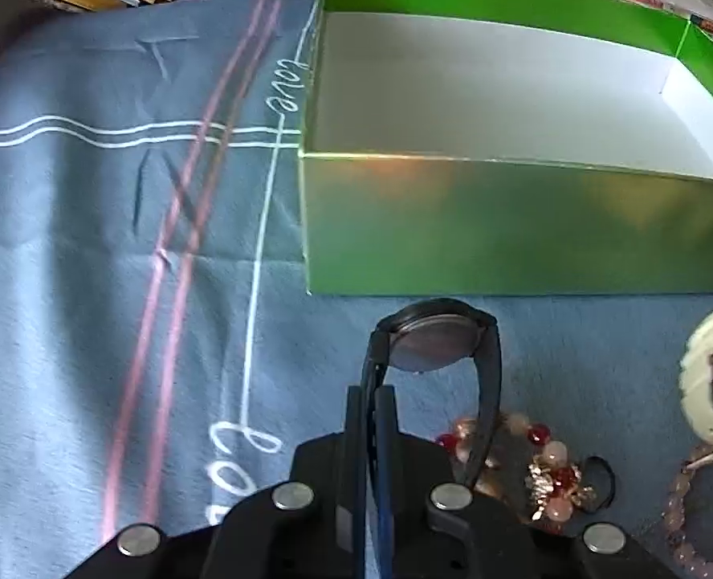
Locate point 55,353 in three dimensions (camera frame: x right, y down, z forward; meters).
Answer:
(-0.126, 0.028, 0.179)

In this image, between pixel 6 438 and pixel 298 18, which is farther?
pixel 298 18

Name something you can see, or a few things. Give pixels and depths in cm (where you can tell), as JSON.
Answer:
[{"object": "pink bead bracelet", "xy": [711, 519]}, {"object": "open green box", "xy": [527, 102], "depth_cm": 29.7}, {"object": "black watch", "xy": [435, 326], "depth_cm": 13.7}, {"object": "blue cloth", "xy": [44, 262], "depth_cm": 20.3}]

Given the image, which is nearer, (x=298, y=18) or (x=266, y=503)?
(x=266, y=503)

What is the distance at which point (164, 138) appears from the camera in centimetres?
26.5

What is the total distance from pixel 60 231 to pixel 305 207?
0.468ft

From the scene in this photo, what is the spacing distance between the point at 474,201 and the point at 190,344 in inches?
4.72

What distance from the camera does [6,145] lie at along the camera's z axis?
0.871 feet

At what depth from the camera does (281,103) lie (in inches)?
11.31

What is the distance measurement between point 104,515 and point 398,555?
12.5 cm

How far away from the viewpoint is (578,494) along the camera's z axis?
0.480 feet

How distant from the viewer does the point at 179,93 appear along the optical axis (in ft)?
0.963

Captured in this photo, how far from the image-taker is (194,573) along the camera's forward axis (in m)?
0.068

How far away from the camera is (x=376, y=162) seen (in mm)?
144

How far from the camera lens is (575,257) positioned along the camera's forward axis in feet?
0.596

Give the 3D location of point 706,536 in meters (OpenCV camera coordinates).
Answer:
(0.135, 0.098, 0.139)

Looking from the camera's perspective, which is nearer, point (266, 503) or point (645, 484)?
point (266, 503)
